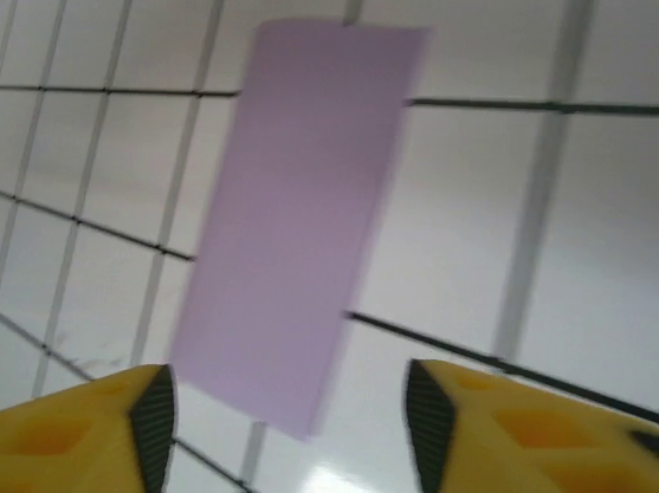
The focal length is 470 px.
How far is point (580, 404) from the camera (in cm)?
6.9
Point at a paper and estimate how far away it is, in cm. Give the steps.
Pixel: (298, 209)
Edges: (240, 410), (345, 27)
Span in pixels = sqrt((345 - 240)^2 + (410 - 27)^2) = 397 px
Physical span: about 20.3 cm
Distance = focal length * physical span / span in pixels = 470 * 20.3 / 397 = 24.0 cm
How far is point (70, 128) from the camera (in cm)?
37.5
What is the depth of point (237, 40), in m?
0.28
